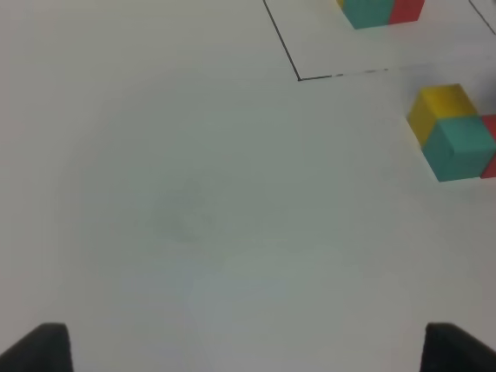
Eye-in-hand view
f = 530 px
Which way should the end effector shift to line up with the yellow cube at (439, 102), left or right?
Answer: I'm going with right.
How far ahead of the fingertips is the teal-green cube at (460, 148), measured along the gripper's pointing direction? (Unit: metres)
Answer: 0.325 m along the approach axis.
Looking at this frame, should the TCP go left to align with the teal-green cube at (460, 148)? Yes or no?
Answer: No.
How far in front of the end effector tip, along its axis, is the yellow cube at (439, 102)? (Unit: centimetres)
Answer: 36.9 cm or so.
